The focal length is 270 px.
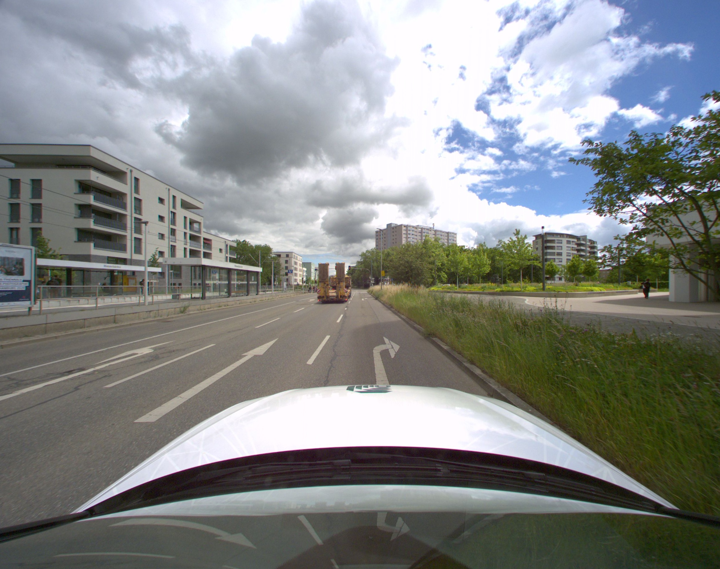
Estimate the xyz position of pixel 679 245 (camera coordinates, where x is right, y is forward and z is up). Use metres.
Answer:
(4.46, 3.82, 0.52)

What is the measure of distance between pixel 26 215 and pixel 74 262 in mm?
24014

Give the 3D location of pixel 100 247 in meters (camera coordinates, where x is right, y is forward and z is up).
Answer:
(-33.11, 33.66, 4.40)

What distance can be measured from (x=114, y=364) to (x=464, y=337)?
7122 mm

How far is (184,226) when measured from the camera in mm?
49855

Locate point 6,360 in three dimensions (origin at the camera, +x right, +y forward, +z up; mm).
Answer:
(-8041, 6048, -1713)

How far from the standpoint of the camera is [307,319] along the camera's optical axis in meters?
12.4

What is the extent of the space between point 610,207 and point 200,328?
40.2 ft

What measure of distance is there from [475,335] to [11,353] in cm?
1111

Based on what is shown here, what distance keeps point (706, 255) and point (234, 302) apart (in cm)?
2382

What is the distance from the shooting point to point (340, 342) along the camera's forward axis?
732 centimetres

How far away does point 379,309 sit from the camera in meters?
17.0

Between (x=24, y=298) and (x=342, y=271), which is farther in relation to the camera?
(x=342, y=271)

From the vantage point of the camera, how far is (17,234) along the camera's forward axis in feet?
106

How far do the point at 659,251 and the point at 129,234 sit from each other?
50685 mm

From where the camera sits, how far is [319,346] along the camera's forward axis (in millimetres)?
6753

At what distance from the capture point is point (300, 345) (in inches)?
273

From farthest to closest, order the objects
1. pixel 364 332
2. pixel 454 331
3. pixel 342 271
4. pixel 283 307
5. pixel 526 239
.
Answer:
1. pixel 526 239
2. pixel 342 271
3. pixel 283 307
4. pixel 364 332
5. pixel 454 331

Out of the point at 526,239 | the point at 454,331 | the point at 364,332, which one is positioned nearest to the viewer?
the point at 454,331

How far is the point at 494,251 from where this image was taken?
2387 inches

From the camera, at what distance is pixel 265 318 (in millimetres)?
13101

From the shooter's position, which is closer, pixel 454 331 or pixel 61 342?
pixel 454 331

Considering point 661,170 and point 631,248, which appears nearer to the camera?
point 661,170
